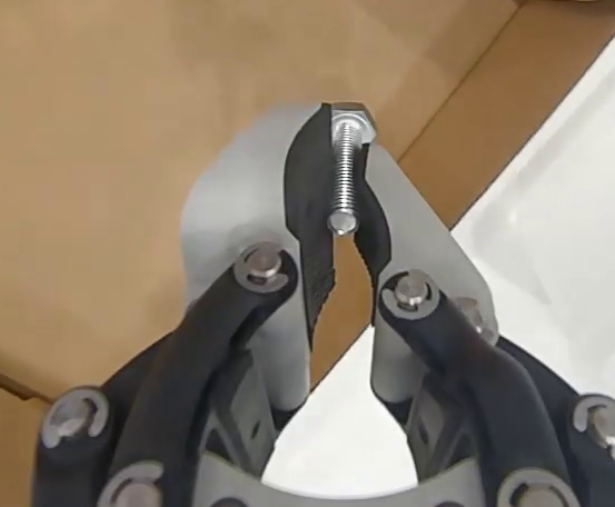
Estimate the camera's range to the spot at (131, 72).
Maybe 20.8 cm.

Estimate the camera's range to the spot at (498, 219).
Maybe 23.9 cm.

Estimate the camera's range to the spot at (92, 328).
Maybe 26.6 cm.

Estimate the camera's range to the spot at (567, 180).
Maybe 22.9 cm.

